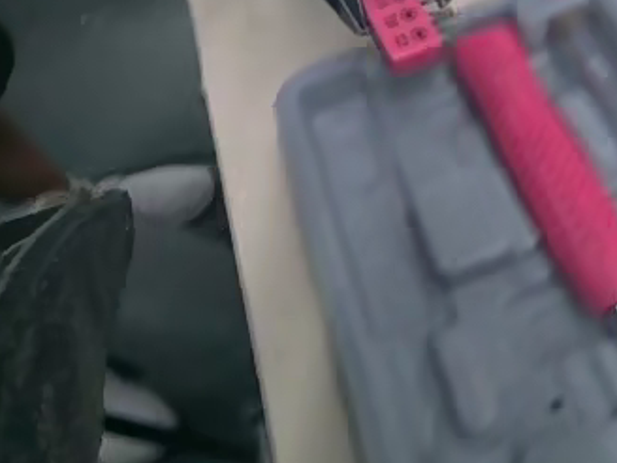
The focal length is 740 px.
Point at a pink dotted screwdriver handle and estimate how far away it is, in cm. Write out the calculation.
Pixel: (589, 241)
Edges: (518, 187), (586, 151)
Span in the image = √((586 − 518)² + (187 − 151)²) = 77 px
Real span ≈ 2.2 cm
Depth = focal length × real span ÷ span in the image = 740 × 2.2 ÷ 77 = 21.1 cm
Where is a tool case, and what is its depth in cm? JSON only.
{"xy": [527, 462], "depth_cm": 17.7}
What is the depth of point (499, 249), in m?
0.206
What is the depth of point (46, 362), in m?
0.071
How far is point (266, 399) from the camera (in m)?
0.213
